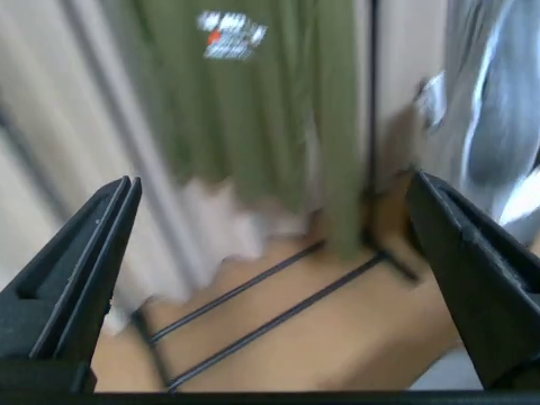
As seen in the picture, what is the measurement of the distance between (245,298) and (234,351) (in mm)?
170

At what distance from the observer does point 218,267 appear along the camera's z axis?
3.981 feet

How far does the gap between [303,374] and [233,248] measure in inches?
16.79

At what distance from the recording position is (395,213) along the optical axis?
1321mm

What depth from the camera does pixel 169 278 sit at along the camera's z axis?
106.9 centimetres

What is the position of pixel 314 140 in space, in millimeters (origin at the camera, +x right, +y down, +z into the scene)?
(84, -123, 727)

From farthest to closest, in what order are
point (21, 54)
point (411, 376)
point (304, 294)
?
point (304, 294) → point (411, 376) → point (21, 54)

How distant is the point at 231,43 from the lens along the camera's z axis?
644 millimetres

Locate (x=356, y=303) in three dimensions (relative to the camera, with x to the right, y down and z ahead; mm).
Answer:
(246, 293, 1088)

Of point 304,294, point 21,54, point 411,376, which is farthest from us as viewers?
point 304,294

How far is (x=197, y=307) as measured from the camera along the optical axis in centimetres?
113.2

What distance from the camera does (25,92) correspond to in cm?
68.9

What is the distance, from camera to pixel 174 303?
1142 mm

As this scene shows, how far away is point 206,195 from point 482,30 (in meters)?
0.711

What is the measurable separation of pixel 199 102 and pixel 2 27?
376mm

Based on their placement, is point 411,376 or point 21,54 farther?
point 411,376

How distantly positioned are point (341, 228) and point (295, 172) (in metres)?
0.162

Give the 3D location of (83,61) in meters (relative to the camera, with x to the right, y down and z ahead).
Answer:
(-0.367, -0.278, 0.693)

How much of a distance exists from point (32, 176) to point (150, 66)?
1.088 feet

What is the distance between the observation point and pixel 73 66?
2.252ft

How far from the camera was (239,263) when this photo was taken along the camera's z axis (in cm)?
123.0

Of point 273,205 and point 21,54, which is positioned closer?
point 21,54

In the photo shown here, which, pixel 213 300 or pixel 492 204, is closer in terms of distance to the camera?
pixel 492 204
